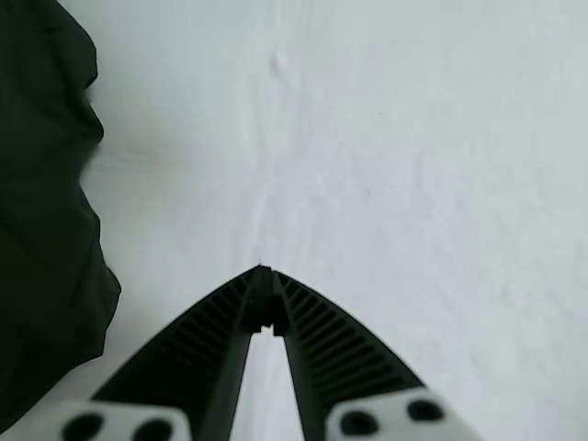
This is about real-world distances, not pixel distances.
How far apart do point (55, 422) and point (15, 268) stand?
0.120 meters

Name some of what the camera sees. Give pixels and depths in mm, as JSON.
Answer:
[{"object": "black shirt", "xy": [40, 202], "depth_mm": 170}]

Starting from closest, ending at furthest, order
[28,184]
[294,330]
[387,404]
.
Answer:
[387,404] < [294,330] < [28,184]

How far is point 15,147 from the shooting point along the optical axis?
0.166 m

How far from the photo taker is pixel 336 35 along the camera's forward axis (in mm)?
204

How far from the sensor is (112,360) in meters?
0.227

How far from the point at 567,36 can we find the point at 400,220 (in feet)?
0.381

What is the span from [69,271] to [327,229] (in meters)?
0.121

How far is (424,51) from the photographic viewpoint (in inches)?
7.91

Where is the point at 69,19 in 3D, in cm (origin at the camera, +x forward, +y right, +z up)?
(19.5, -10.5, 9.4)

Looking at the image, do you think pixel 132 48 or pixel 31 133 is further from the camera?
pixel 132 48

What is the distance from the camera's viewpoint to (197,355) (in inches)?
3.68

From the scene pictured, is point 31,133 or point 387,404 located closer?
point 387,404

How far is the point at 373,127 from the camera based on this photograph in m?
0.205

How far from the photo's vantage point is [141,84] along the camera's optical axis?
214 millimetres

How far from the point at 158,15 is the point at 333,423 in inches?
8.27

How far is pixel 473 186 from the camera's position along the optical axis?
20.3 cm

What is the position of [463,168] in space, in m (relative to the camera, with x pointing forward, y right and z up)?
(0.203, 0.083, 0.025)
